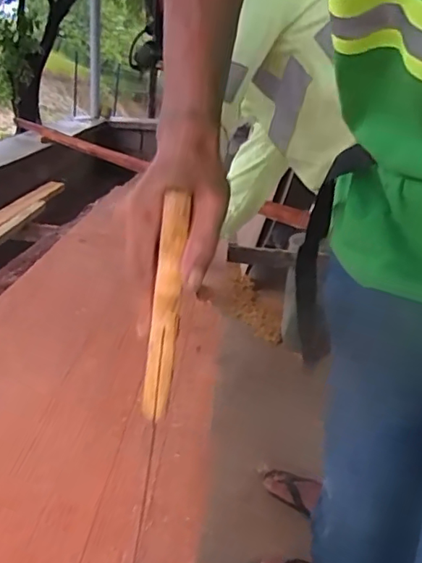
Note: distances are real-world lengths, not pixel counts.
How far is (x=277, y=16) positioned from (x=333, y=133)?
177mm

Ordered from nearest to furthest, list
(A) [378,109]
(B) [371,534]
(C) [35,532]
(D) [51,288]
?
(A) [378,109]
(C) [35,532]
(B) [371,534]
(D) [51,288]

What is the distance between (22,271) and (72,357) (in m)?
0.389

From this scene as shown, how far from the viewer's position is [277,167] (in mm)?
1173

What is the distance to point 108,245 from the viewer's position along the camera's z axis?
128.0 centimetres

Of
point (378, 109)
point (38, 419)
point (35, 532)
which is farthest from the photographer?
point (38, 419)

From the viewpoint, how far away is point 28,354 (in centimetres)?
76.2

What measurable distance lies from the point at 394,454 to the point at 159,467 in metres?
0.245

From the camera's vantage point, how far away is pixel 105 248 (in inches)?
49.81

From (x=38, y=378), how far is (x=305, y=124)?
537mm

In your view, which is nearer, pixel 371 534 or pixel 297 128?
pixel 371 534

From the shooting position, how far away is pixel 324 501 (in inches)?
23.48

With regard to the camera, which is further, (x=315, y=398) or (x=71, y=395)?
(x=315, y=398)

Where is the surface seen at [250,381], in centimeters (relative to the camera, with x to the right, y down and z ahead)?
(14.1, 37.3, 197.1)

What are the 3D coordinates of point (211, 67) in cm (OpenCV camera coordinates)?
(-0.1, -16.3, 41.7)

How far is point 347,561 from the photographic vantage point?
582mm

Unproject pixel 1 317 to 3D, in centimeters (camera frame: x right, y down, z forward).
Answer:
(-35.0, 6.1, 85.7)

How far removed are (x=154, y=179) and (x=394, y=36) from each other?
17.4cm

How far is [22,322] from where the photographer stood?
0.849 m

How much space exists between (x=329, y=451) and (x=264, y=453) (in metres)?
1.253

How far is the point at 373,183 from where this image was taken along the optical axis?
1.506 feet

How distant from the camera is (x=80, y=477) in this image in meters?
0.544

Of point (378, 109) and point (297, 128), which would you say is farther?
point (297, 128)
